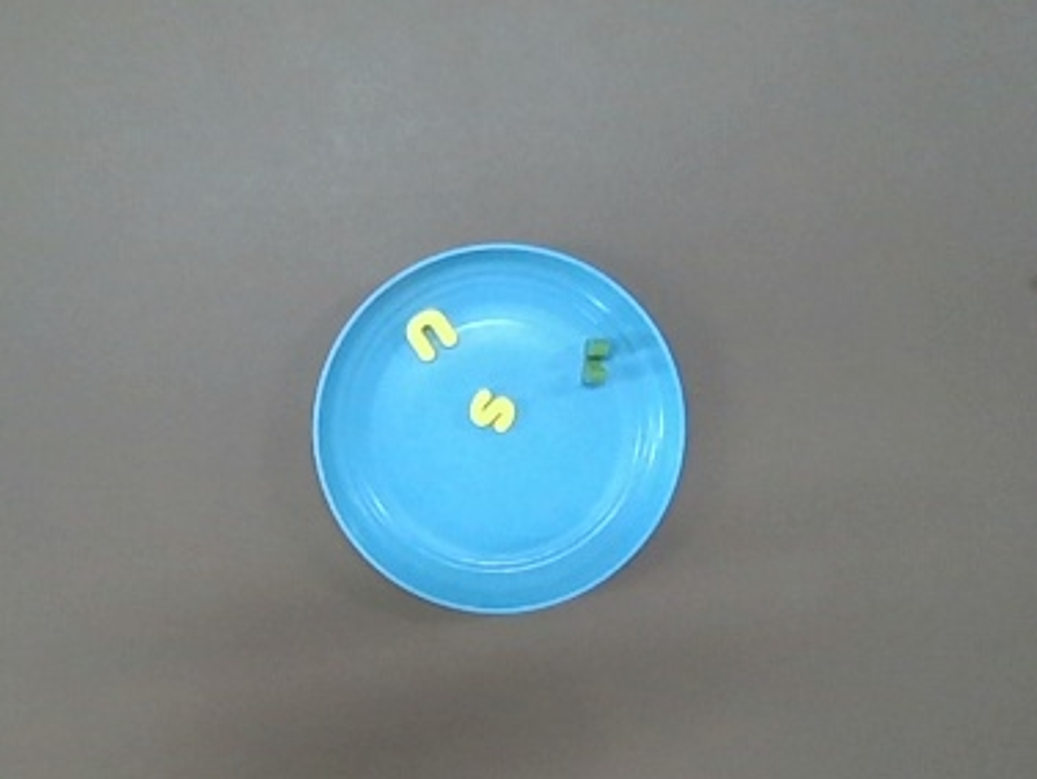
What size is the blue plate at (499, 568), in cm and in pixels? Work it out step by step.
True span ≈ 19.8 cm
Edges: (312, 428), (686, 428)
Span in pixels = 686 - 312 = 374 px
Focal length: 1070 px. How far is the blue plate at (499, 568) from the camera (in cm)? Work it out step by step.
Distance = focal length * true span / span in pixels = 1070 * 19.8 / 374 = 56.6 cm
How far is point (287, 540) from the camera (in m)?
0.601
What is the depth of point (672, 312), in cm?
57.7
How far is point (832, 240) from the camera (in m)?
0.570
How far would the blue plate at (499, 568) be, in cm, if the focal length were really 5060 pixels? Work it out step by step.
Distance = focal length * true span / span in pixels = 5060 * 19.8 / 374 = 267.9 cm
